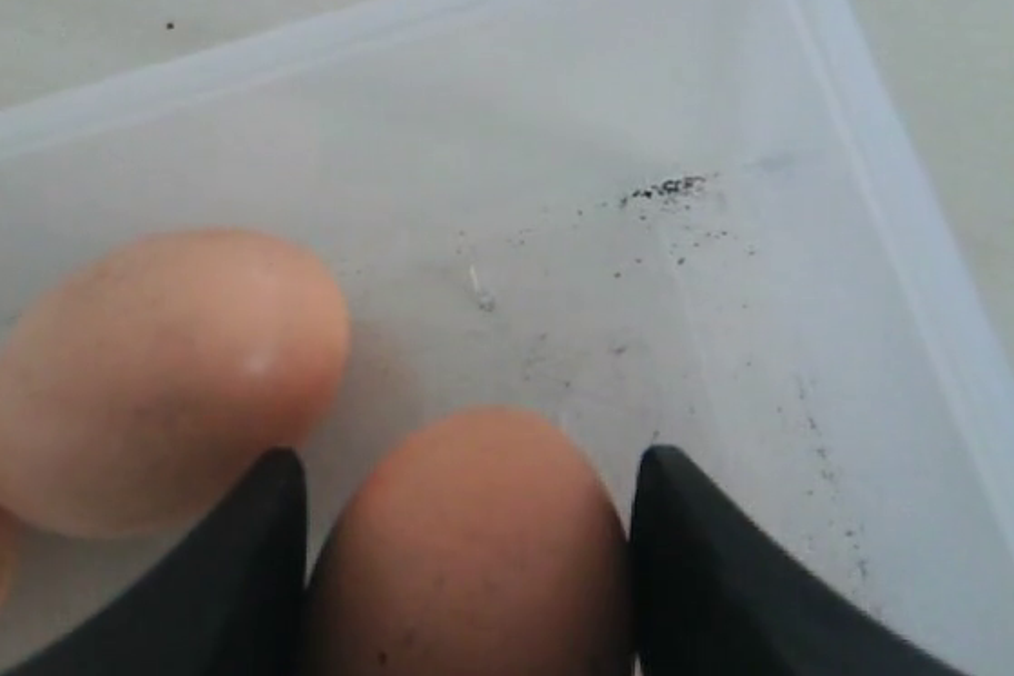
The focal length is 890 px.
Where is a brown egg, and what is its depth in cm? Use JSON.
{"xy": [468, 622], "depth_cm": 9.1}
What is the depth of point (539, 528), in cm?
9.7
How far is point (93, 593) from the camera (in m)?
0.15
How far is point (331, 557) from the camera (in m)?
0.10
